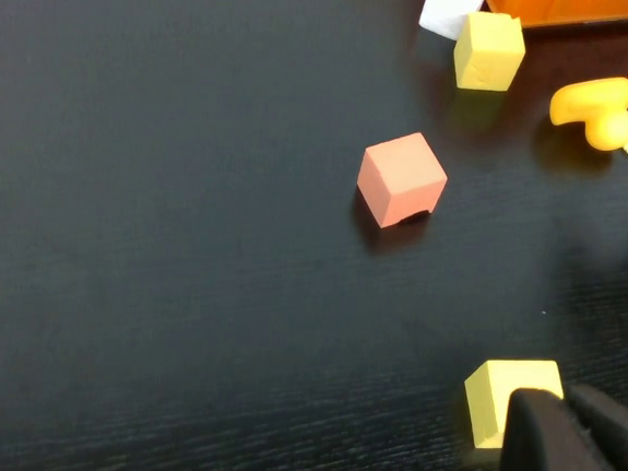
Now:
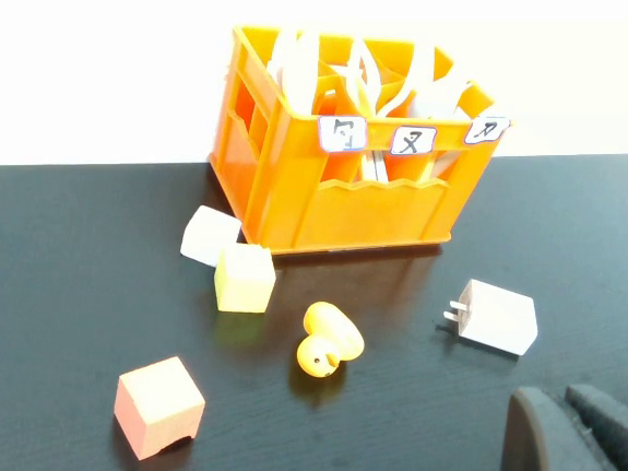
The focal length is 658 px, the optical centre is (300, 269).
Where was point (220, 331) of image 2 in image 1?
[456, 111]
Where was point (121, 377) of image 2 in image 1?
[367, 149]
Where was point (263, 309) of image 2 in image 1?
[506, 88]
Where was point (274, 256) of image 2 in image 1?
[523, 28]
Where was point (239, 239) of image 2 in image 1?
[482, 8]
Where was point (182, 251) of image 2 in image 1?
[421, 22]
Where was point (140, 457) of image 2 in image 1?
[382, 225]
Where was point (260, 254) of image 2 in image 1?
[509, 24]
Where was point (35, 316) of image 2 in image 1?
[281, 89]
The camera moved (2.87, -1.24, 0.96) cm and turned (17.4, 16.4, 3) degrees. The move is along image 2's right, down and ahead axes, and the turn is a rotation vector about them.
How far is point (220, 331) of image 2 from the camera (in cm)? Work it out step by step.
Same point in image 1: (456, 111)
Lens distortion: small
Without the rotation = (456, 111) rotated by (-17.4, -16.4, -3) degrees = (259, 314)
Parallax in x = 259 - 220 = 39 px
Pixels from centre = 259 - 300 = -41 px
Depth = (focal length * move right - pixels from centre * move ahead) / parallax = (658 * 2.87 - (-41) * 0.96) / 39 = (1888.46 - (-39.36)) / 39 = 1927.82 / 39 = 49.4 cm
